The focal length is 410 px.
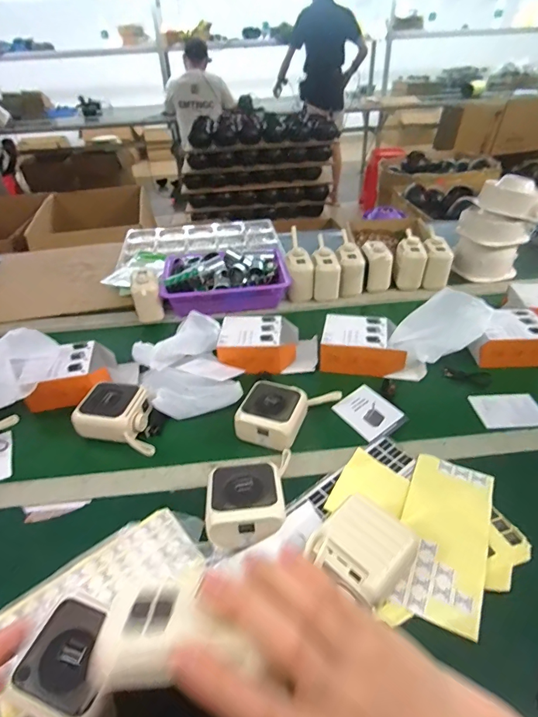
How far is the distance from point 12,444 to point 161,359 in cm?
26.5

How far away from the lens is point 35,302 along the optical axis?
1004 millimetres

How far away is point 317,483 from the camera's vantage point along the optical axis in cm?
54.4

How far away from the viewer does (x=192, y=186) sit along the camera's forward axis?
2427 mm

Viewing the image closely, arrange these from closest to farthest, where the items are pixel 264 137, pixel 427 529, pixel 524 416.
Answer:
pixel 427 529, pixel 524 416, pixel 264 137

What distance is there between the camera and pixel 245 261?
0.924 meters

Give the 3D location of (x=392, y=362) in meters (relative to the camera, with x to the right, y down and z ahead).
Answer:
(0.211, 0.007, 0.708)

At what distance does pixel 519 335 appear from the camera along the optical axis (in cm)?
71.2

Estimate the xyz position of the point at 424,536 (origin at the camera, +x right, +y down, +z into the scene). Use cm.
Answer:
(18.0, 20.6, 47.9)

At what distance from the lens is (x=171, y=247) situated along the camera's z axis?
1201mm

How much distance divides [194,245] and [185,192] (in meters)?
1.456

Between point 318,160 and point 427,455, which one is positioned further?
point 318,160

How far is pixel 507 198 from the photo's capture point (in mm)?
912

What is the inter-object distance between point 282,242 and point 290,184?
56.27 inches

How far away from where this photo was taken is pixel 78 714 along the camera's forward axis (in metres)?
0.329

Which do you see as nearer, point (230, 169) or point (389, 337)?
point (389, 337)

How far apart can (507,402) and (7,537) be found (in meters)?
0.744

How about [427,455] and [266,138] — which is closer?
[427,455]

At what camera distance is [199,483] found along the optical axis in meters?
0.557

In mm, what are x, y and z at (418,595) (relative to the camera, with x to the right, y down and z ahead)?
(157, 248, 433)

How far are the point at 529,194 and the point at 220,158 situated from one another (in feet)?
6.135

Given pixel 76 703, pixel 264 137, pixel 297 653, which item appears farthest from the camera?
pixel 264 137

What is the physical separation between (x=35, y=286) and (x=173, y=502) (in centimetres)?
78.9
